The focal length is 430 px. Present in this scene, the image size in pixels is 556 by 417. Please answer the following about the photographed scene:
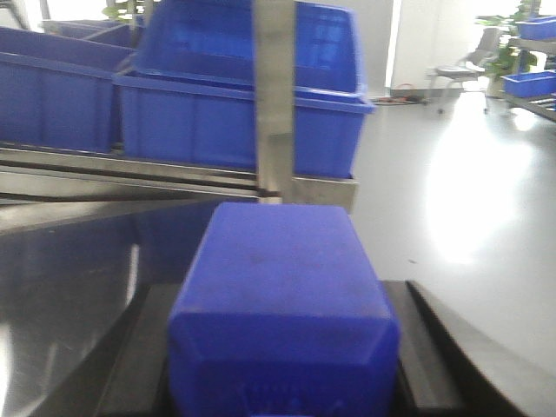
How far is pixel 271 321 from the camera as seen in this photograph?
2.93 inches

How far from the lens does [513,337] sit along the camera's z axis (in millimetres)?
1459

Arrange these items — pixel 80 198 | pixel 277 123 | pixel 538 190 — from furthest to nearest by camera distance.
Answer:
pixel 538 190 > pixel 80 198 > pixel 277 123

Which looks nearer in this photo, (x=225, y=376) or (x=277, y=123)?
(x=225, y=376)

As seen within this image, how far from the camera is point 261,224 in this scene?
111 millimetres

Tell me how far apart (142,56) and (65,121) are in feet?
0.657

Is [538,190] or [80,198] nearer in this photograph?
[80,198]

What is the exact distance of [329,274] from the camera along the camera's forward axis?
0.088 metres

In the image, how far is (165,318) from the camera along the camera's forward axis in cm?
9.4

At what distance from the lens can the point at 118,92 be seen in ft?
2.712

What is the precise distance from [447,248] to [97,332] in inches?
72.29

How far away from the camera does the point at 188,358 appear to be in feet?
0.239

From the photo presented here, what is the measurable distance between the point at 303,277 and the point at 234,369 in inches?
0.88

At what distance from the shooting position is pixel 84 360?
82 millimetres

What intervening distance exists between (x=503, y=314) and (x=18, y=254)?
156.6cm

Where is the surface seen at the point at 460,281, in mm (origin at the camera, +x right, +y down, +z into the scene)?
(738, 353, 1760)

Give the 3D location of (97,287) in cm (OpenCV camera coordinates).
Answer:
(-21.4, 11.1, 51.6)

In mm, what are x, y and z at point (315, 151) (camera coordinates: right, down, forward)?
(71, -81, 805)

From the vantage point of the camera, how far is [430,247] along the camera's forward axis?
2.021 m

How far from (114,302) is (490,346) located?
1.554ft

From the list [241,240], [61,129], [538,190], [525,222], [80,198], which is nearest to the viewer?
[241,240]

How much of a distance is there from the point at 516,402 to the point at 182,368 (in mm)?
52
